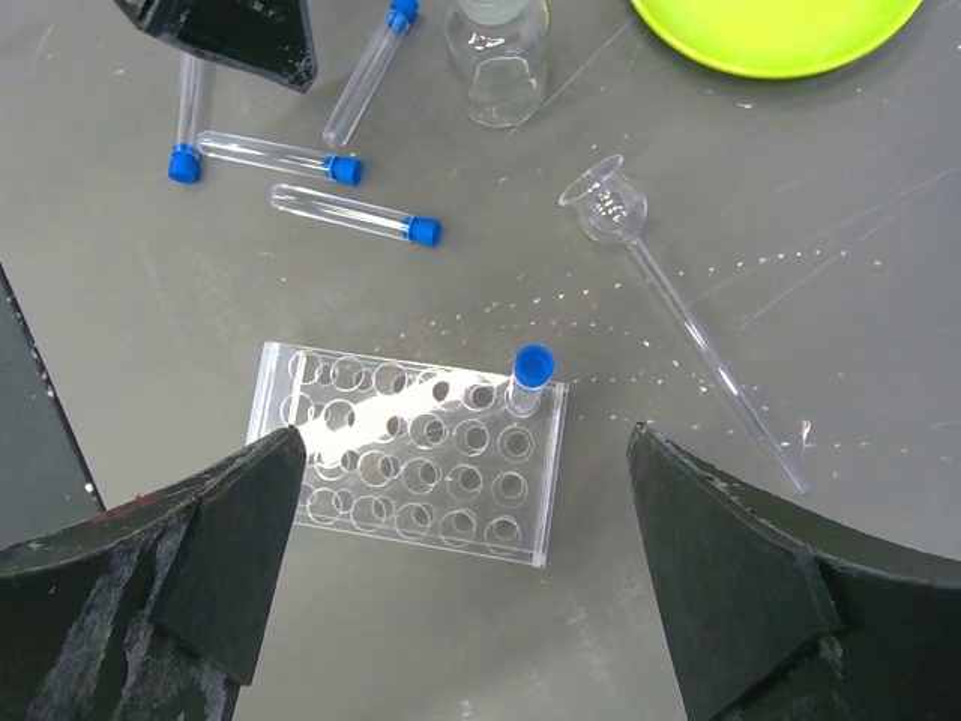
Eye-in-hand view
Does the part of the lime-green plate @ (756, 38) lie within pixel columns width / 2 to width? yes
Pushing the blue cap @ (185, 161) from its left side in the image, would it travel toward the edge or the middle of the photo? the middle
